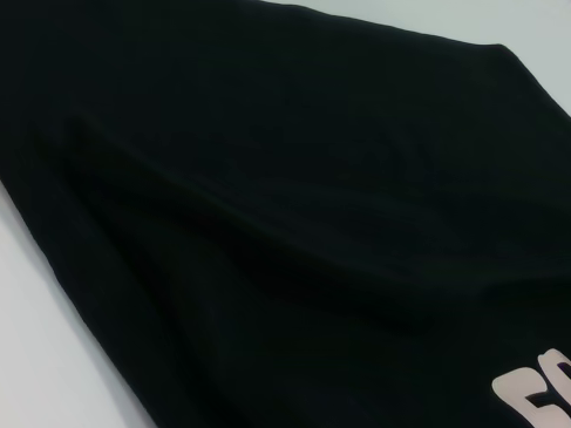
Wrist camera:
Roughly how far is the surface at column 12, row 243 from the surface at column 364, row 197 in the actual scene in cm? Answer in a sentence.
Answer: The segment joining the surface at column 12, row 243 and the surface at column 364, row 197 has a length of 18.7cm.
Roughly how far is the surface at column 212, row 357 from the surface at column 536, row 49 in the actual scene in cm? Answer in a sentence.
Answer: The segment joining the surface at column 212, row 357 and the surface at column 536, row 49 has a length of 62.3cm.
Roughly how far is the surface at column 330, row 68 from the surface at column 51, row 13 in the actual scene in cm? Answer in a sentence.
Answer: The segment joining the surface at column 330, row 68 and the surface at column 51, row 13 has a length of 18.3cm.
camera to the surface at column 330, row 68 longer than camera to the surface at column 51, row 13? Yes or no?
Answer: yes
The surface at column 212, row 357 is how far from the camera in cm? Answer in a sentence.
Answer: The camera depth at the surface at column 212, row 357 is 24.3cm.
Tell me if the surface at column 364, row 197 is beyond 20cm from the camera. Yes or no?
Answer: yes
What's the depth to the surface at column 536, row 49 in cm? Answer in a sentence.
Answer: Along the camera's viewing axis, the surface at column 536, row 49 is 75.3cm out.
